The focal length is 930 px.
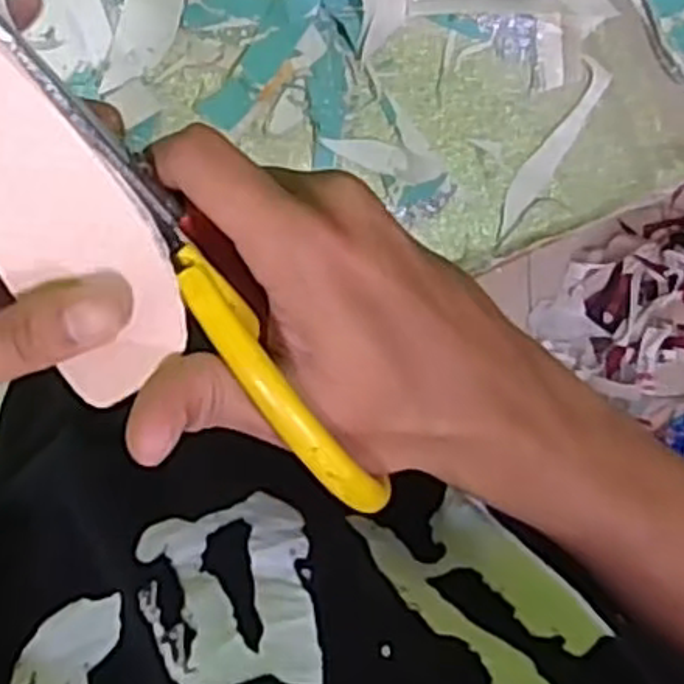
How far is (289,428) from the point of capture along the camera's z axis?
0.855 feet

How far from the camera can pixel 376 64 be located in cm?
65.6

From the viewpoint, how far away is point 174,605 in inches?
11.10

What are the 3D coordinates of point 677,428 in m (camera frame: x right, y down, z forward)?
(0.543, 0.130, 1.611)

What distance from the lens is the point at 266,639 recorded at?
267 millimetres

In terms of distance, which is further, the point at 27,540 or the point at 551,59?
the point at 551,59

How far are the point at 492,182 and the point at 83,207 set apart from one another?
48.0 cm

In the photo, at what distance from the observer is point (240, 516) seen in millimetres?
313

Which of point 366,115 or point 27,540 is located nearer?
point 27,540

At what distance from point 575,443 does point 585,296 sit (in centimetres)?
127.4

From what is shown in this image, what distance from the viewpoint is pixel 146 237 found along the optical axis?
0.849 feet

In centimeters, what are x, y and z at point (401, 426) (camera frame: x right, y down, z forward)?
(1.7, 2.4, 28.4)

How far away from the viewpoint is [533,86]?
684mm

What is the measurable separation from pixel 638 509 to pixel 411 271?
0.370 feet

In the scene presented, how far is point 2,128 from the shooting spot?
0.823ft

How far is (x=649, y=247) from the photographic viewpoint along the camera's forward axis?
1.536 m

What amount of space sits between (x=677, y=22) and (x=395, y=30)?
20.7 cm

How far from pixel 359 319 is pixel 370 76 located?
1.399 ft

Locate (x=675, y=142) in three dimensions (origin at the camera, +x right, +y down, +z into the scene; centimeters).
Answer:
(25.4, -15.6, 72.0)

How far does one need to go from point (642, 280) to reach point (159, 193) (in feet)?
4.540
